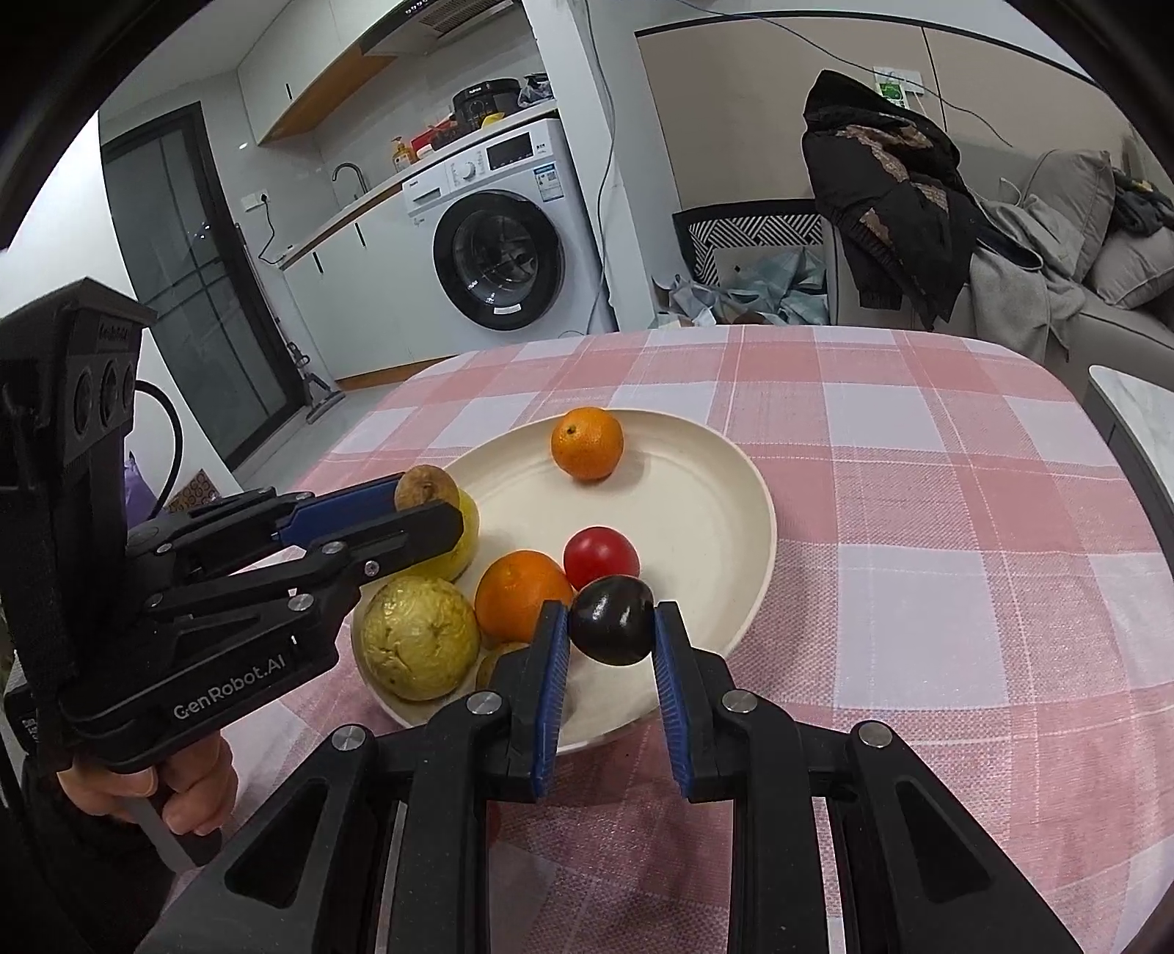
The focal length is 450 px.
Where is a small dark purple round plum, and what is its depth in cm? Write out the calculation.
Location: (613, 617)
Opposite edges: (611, 575), (611, 665)
Apparent size = 665 − 575 = 90 px
True size ≈ 2.4 cm
Depth = focal length × true size ÷ apparent size = 450 × 2.4 ÷ 90 = 12.0 cm
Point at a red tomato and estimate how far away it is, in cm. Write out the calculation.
Location: (596, 551)
Opposite edges: (564, 563), (633, 547)
Apparent size = √((633 − 564)² + (563 − 547)²) = 71 px
True size ≈ 2.8 cm
Depth = focal length × true size ÷ apparent size = 450 × 2.8 ÷ 71 = 17.7 cm
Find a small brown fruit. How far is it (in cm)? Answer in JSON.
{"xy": [425, 481], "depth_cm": 19.8}
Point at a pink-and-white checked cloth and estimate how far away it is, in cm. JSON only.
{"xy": [972, 584], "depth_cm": 14.0}
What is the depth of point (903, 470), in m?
0.198
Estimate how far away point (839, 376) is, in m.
0.280
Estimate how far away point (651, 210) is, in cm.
118.2
